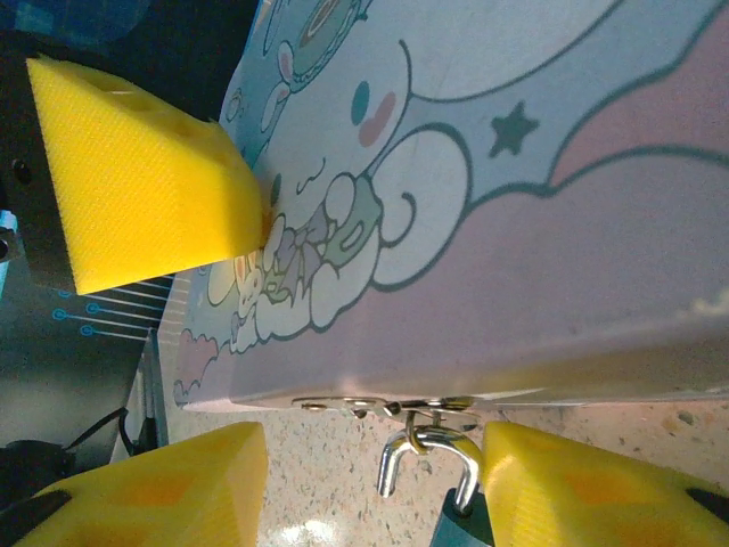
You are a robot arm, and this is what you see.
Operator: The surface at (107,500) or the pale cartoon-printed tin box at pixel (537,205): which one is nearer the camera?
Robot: The pale cartoon-printed tin box at pixel (537,205), it seems.
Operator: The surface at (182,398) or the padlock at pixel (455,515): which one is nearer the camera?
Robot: The padlock at pixel (455,515), it seems.
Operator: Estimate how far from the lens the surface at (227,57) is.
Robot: Roughly 24.9 inches.
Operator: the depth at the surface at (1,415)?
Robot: Its depth is about 25.5 inches.
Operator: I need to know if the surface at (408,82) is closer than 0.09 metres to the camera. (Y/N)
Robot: Y.
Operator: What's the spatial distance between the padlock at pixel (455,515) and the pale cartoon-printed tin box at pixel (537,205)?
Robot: Close to 3.4 inches.
